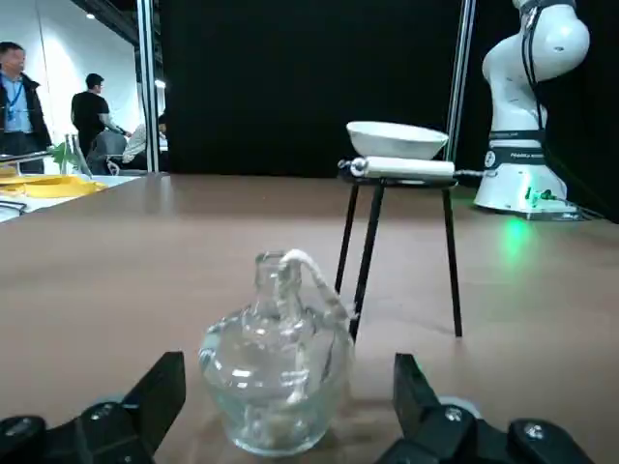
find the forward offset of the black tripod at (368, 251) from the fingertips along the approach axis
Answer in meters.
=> 0.084 meters.
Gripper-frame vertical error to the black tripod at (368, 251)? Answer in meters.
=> Up by 0.031 meters.
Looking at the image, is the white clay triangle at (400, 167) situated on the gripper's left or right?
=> Right.
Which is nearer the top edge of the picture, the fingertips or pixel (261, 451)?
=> The fingertips.
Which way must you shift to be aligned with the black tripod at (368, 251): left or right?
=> Right.
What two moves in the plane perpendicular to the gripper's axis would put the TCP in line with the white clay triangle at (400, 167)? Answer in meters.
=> Right by 0.060 meters and up by 0.083 meters.
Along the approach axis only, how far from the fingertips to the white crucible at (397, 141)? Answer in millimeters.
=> 78 millimeters.
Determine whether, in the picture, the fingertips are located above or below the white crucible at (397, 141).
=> Below.
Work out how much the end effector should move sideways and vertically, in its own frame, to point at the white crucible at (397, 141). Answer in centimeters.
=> Right by 5.7 centimeters and up by 9.8 centimeters.
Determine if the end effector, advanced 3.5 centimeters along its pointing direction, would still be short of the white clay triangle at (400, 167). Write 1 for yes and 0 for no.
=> 1
